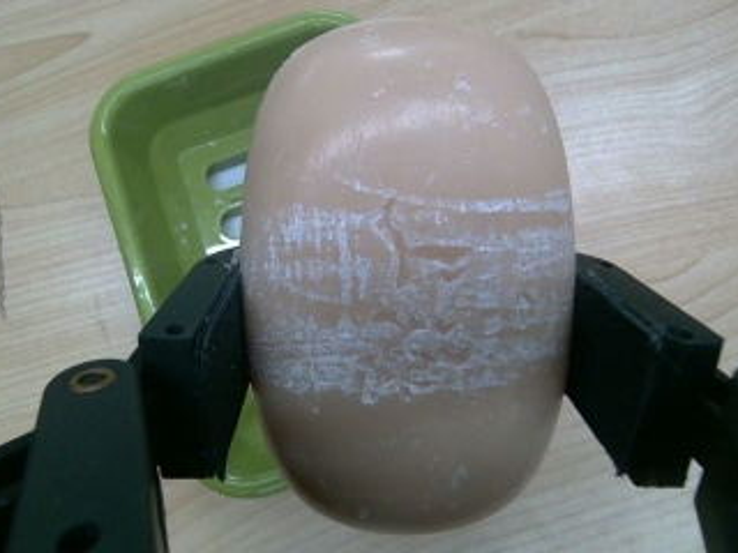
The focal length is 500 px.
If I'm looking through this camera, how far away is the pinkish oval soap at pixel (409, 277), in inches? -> 2.6 in
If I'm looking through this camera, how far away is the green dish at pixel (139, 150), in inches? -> 6.2 in
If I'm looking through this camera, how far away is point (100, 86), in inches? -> 7.3 in
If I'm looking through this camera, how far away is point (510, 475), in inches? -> 3.1 in
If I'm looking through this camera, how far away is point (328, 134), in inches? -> 2.6 in
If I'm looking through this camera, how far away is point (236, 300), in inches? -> 3.0 in
